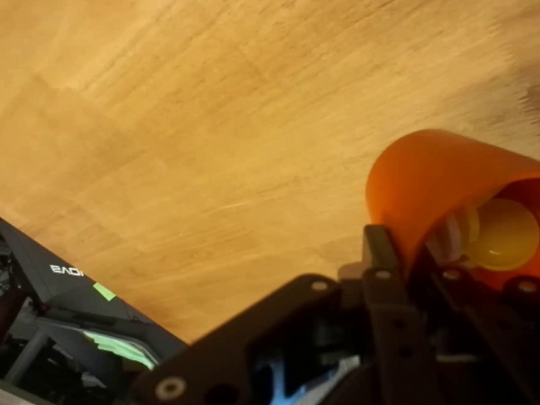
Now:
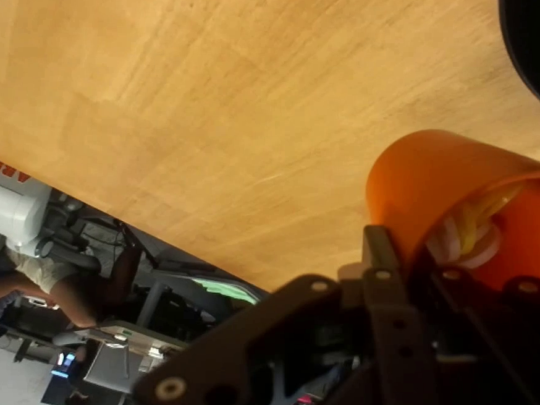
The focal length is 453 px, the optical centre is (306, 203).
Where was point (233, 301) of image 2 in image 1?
[125, 362]
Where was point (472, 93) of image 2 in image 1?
[475, 135]
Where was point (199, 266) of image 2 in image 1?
[96, 317]
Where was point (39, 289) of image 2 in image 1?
out of view
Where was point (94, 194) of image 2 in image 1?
[10, 204]
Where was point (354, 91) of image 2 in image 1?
[357, 117]
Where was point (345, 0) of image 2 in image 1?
[377, 16]
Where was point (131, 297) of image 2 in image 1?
[2, 349]
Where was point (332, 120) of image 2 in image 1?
[323, 146]
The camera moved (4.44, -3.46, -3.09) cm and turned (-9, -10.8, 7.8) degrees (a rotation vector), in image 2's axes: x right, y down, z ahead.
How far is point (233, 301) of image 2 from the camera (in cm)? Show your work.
Match in image 1: (125, 362)
Lens distortion: small
With the camera's turn undone = (125, 362) rotated by (9, 10.8, -7.8) degrees = (240, 295)
Disparity in x = 240 - 233 = 7 px, too small to triangulate
Depth ≈ 249.5 cm
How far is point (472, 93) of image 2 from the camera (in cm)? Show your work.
Match in image 1: (475, 135)
Lens distortion: small
With the camera's turn undone = (475, 135) rotated by (9, 10.8, -7.8) degrees = (573, 17)
Disparity in x = 573 - 472 = 101 px
Pixels from centre = 573 - 306 = 267 px
Depth = (focal length × move right - pixels from centre × move ahead) / disparity = (453 × 4.44 - 267 × (-3.09)) / 101 = (2011.32 - (-825.03)) / 101 = 2836.35 / 101 = 28.1 cm
